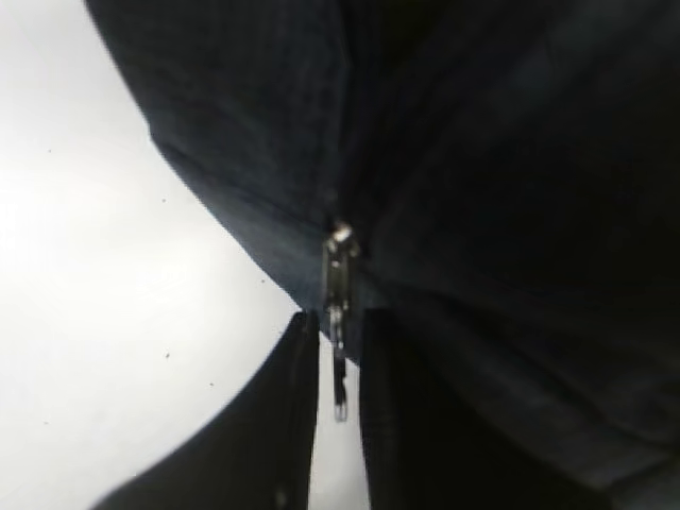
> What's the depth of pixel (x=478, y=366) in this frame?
9 cm
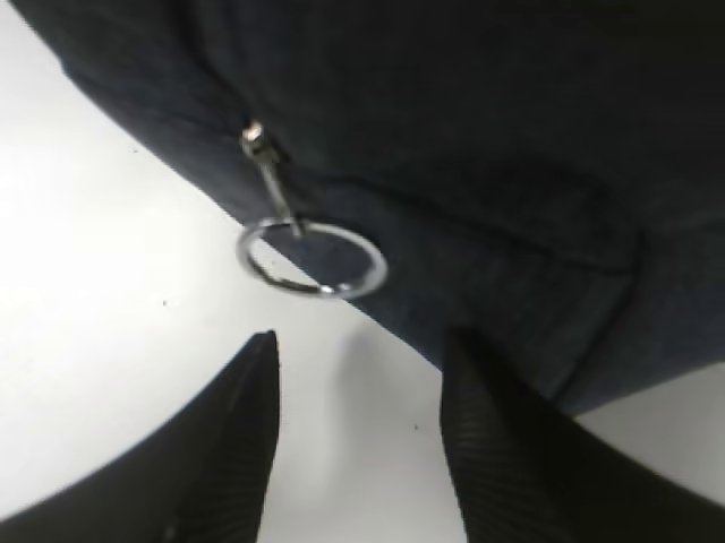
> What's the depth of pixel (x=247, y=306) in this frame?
18 cm
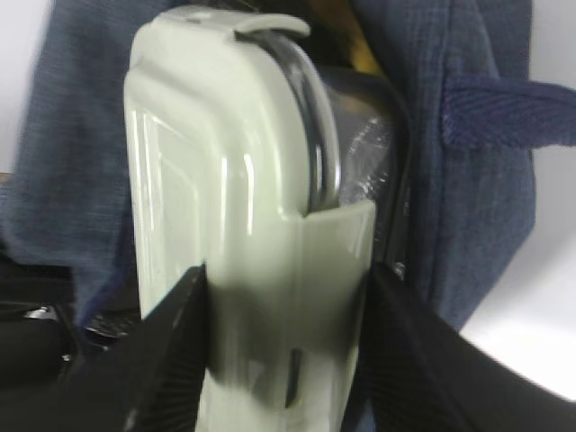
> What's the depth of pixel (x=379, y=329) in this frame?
10 cm
